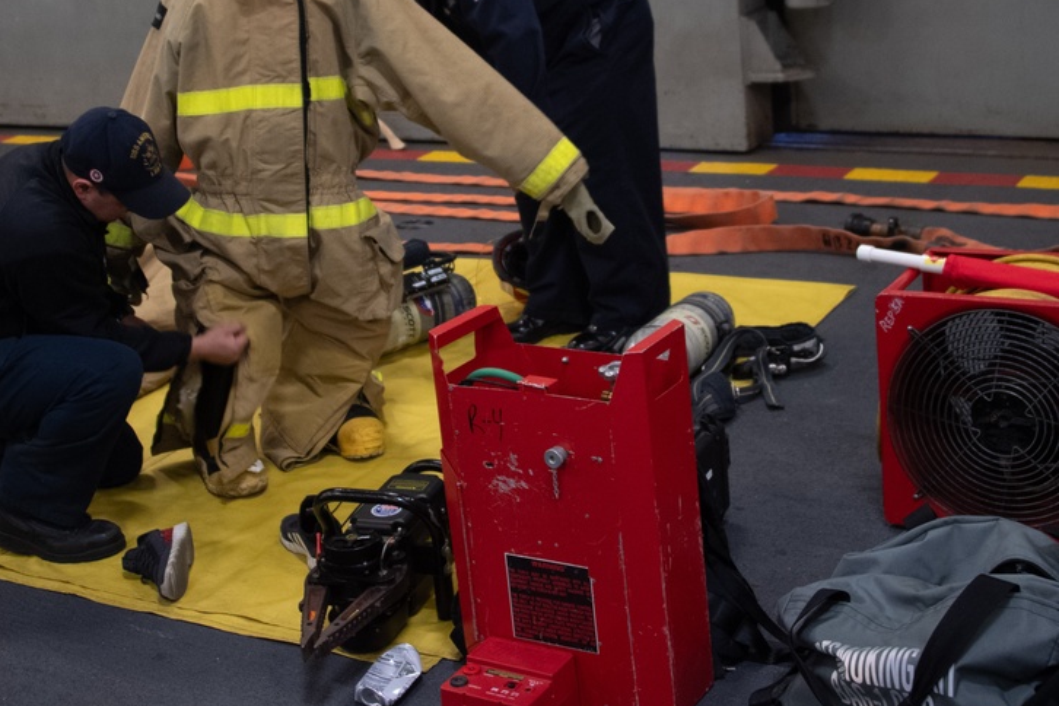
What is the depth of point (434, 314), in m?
5.539
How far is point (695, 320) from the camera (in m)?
4.977
